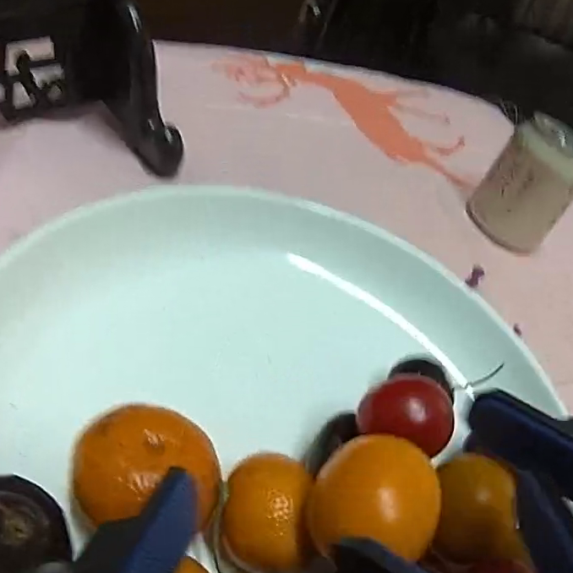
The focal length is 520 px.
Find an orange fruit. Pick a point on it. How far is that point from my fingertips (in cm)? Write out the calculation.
Where the fingertips would meet: at (353, 470), depth: about 13.1 cm
Orange fruit: at (379, 487), depth: about 12.8 cm
Forward = object depth - fingertip depth = 12.8 - 13.1 = -0.3 cm
Right of the fingertips: about 0.7 cm
Down from the fingertips: about 0.4 cm
Straight-line distance = sqrt(forward^2 + right^2 + down^2) = sqrt((-0.3)^2 + 0.7^2 + 0.4^2) = 0.9 cm
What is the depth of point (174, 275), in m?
0.207
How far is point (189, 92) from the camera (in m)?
0.334
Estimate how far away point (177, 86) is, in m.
0.333
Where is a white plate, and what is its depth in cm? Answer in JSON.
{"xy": [248, 312], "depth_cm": 21.9}
